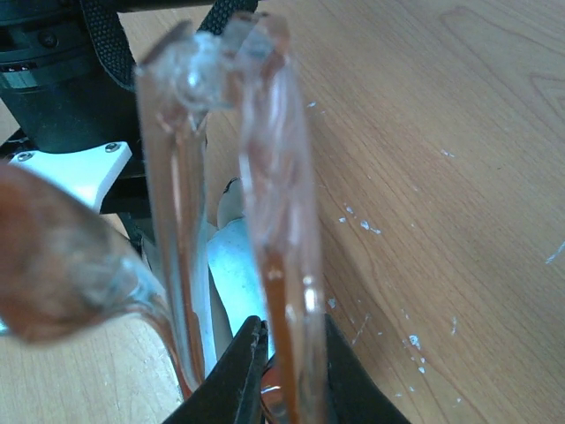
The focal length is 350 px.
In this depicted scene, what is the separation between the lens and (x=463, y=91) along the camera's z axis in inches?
10.42

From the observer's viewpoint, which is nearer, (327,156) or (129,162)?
(129,162)

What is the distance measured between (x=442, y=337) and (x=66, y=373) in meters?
0.274

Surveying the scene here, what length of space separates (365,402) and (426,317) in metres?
0.185

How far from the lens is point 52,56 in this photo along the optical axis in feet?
0.411

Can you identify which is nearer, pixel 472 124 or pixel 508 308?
pixel 508 308

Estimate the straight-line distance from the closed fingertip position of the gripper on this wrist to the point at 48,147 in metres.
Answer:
0.130

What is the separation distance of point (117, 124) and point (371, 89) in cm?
20.8

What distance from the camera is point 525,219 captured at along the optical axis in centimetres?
22.3

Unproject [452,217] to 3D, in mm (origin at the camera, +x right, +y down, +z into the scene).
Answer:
(116, 5, 235)

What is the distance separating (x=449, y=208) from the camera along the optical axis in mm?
237

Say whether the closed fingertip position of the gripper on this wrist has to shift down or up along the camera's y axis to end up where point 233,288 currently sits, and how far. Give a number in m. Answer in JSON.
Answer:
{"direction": "down", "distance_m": 0.021}

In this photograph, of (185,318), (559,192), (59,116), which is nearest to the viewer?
(185,318)

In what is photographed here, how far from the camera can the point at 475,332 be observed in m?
0.208

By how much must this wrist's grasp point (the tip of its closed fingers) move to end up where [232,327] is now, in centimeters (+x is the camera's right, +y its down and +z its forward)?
(-3.5, 4.6, 13.6)

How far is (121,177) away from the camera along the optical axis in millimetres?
153

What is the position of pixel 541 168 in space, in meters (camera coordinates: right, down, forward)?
(0.176, -0.029, 0.231)

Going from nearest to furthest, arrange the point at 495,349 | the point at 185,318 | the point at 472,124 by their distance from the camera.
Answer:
the point at 185,318, the point at 495,349, the point at 472,124

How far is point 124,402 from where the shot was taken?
9.65 inches

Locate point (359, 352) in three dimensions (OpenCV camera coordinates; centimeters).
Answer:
(5.0, 9.1, 22.0)

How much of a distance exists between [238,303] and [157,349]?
0.246 feet

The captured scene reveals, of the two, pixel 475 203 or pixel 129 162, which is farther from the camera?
pixel 475 203

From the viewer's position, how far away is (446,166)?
0.814 ft

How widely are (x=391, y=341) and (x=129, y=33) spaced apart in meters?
0.410

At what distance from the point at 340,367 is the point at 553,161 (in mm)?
248

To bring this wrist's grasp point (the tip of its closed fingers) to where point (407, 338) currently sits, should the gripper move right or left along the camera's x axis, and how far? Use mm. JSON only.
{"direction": "right", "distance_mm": 77}

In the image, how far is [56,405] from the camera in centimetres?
25.6
